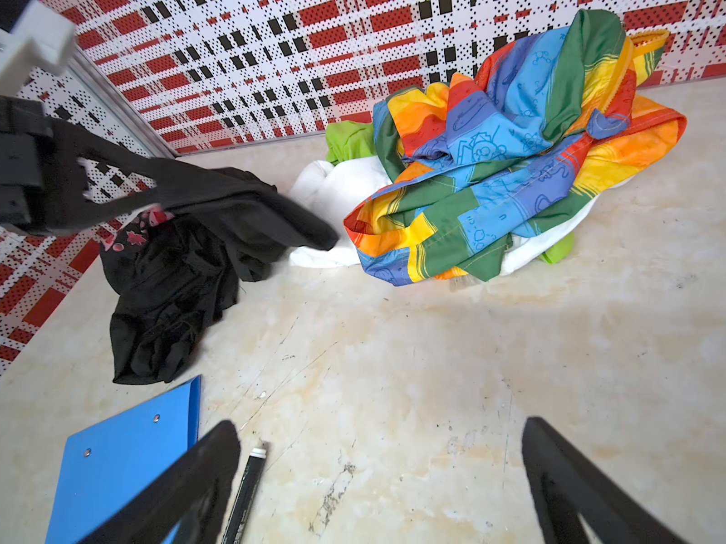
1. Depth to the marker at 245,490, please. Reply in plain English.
Its depth is about 29.4 cm.
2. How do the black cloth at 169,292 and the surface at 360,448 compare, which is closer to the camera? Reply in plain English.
I'd say the surface at 360,448.
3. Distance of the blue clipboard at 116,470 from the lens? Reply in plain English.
34.7 cm, roughly.
